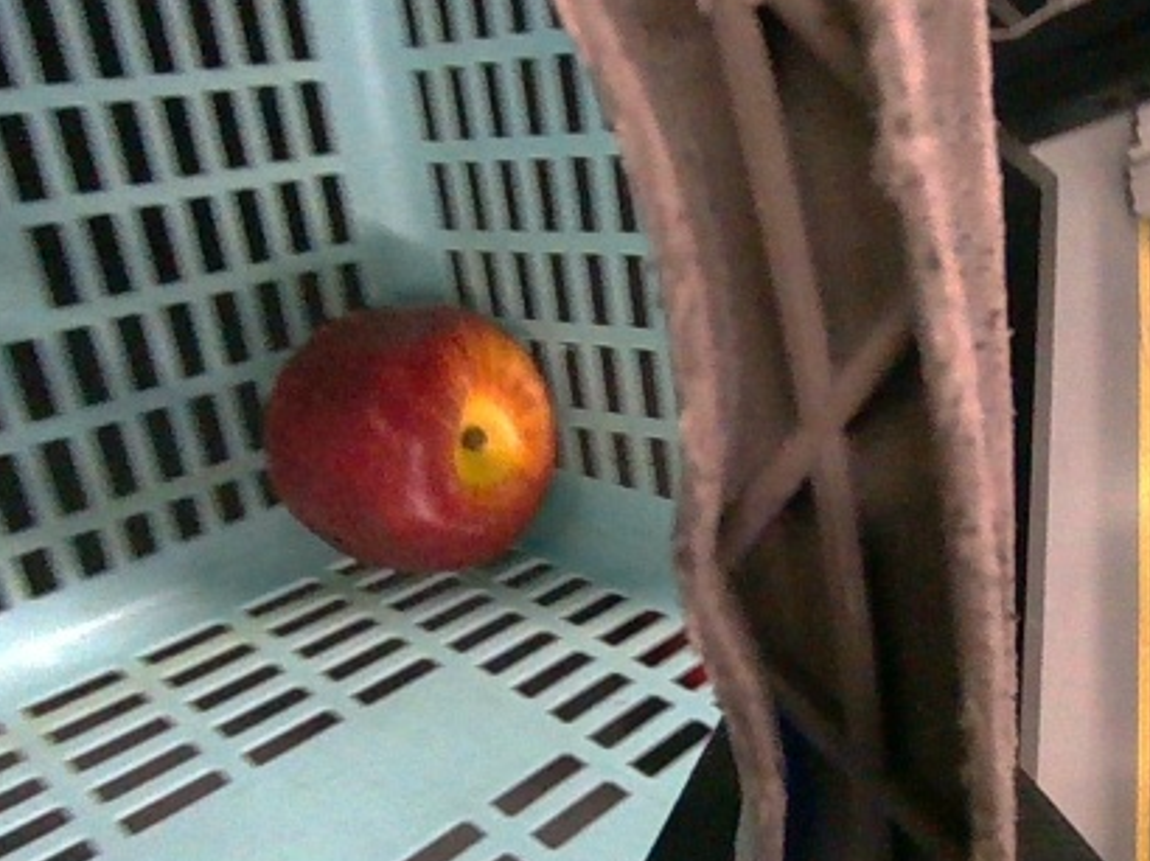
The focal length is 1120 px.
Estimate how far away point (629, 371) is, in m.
0.303
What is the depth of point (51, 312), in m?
0.280
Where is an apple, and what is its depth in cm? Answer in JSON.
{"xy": [410, 430], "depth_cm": 28.8}
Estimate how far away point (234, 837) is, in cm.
23.8
